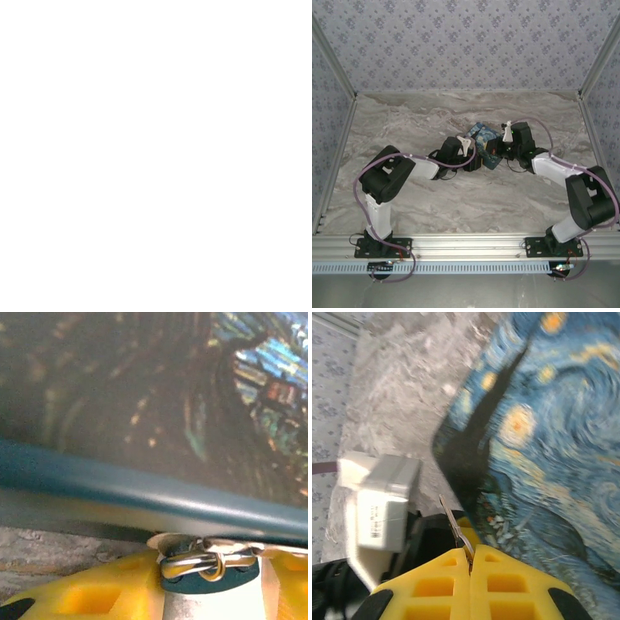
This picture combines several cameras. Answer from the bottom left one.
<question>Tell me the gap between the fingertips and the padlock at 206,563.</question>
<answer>That's about 2.1 centimeters.</answer>
